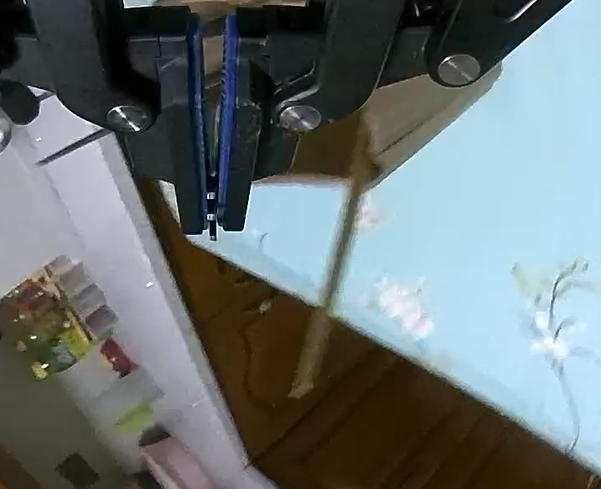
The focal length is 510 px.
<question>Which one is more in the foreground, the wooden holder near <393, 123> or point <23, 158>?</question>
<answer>The wooden holder near <393, 123></answer>
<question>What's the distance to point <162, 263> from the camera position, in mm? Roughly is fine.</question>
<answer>Around 780 millimeters</answer>
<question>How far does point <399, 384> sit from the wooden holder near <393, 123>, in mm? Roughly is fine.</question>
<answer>Around 1179 millimeters</answer>
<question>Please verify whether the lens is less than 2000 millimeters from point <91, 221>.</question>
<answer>Yep</answer>
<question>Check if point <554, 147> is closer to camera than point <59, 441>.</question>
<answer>Yep</answer>
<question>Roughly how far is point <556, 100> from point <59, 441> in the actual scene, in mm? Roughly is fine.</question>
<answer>Around 1573 millimeters</answer>
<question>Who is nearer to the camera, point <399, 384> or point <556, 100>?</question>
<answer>Point <556, 100></answer>
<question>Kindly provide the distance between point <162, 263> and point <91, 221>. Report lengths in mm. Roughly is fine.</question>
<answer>Around 193 millimeters</answer>
